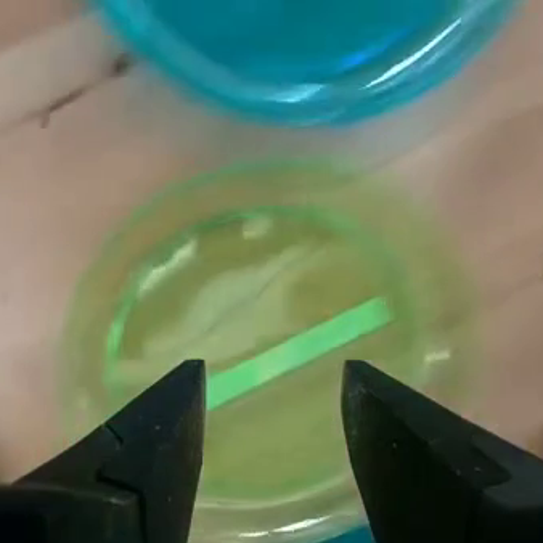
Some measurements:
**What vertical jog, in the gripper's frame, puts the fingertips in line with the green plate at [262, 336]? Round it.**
It's 0.03 metres down in the gripper's frame.

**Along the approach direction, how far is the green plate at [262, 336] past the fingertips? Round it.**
Around 0.08 metres forward.

